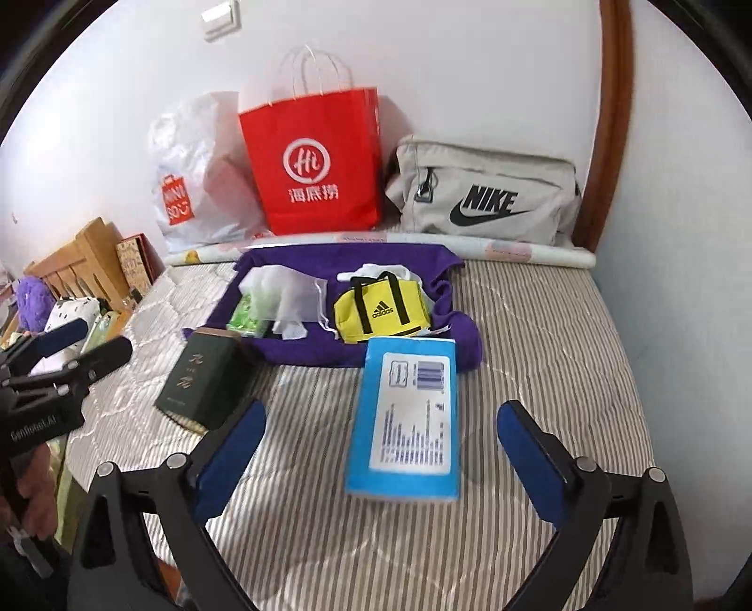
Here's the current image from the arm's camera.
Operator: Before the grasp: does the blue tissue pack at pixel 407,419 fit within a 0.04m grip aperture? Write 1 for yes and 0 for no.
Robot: 0
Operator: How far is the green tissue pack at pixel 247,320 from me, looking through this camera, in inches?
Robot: I'd say 14.0in.
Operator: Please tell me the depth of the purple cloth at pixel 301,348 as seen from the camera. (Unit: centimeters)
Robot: The depth is 32.3cm.
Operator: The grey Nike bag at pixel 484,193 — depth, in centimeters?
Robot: 42.0cm.
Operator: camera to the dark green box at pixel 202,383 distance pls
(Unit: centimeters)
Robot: Maybe 26.0cm.
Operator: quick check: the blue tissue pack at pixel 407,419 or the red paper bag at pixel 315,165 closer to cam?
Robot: The blue tissue pack is the nearer one.
